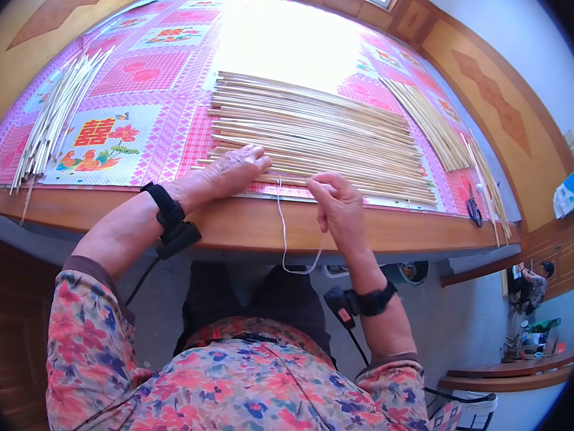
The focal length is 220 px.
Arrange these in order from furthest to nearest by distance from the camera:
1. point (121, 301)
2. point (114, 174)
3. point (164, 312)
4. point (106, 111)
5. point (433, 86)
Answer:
point (433, 86) > point (164, 312) > point (106, 111) > point (114, 174) > point (121, 301)

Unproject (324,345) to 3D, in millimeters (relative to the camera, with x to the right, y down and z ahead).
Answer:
(102, 339, 503)

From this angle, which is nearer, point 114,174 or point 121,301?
point 121,301

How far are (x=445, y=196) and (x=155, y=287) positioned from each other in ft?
3.938

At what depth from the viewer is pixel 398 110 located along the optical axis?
67.6cm

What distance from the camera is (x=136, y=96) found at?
41.3cm

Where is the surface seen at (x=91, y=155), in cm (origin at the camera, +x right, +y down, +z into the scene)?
(-42.9, -13.4, 33.0)

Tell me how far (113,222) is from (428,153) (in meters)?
0.832

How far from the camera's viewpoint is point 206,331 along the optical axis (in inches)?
15.05

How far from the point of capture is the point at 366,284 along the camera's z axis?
285 millimetres

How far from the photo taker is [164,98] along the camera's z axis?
1.404ft

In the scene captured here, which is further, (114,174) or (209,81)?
(209,81)

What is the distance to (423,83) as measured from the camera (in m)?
1.041

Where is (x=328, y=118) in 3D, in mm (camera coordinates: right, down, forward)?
(108, -244, 515)

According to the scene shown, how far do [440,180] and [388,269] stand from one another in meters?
0.649

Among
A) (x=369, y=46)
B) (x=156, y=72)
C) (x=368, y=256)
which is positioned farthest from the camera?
(x=369, y=46)

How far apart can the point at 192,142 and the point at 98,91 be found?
0.423m

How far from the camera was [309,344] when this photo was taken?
0.446 m

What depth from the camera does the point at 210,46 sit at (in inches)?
22.36

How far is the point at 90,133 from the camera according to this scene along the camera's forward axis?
1.129 feet

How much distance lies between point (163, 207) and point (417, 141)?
0.741 metres

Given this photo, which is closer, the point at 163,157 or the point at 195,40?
the point at 163,157

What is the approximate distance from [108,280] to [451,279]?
1853 mm
